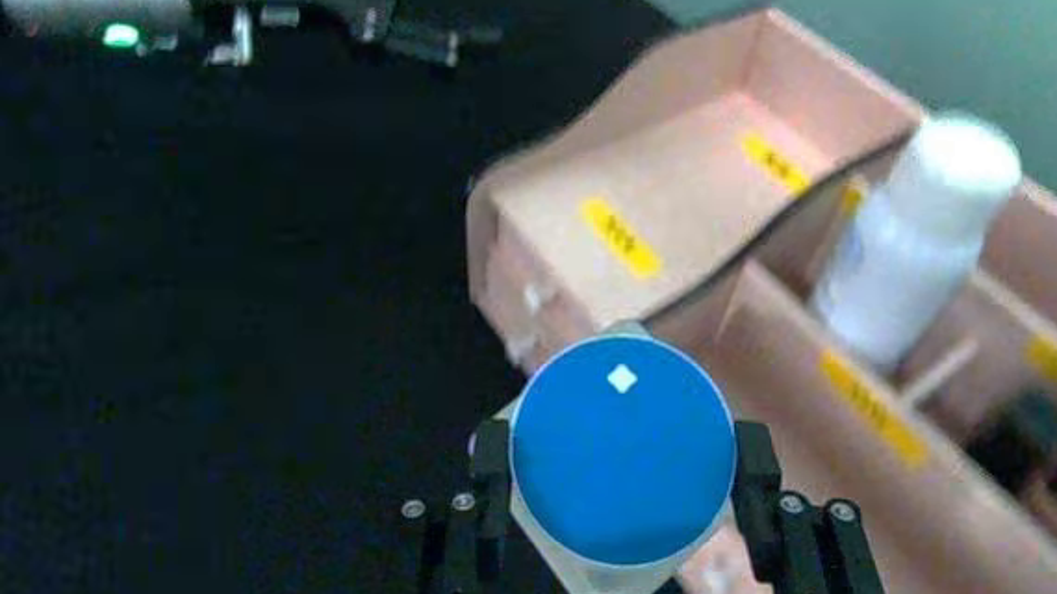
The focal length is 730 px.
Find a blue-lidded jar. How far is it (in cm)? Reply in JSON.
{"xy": [622, 427], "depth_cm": 15.3}
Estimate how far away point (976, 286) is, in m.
0.287
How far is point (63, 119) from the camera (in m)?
0.470
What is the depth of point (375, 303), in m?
0.399
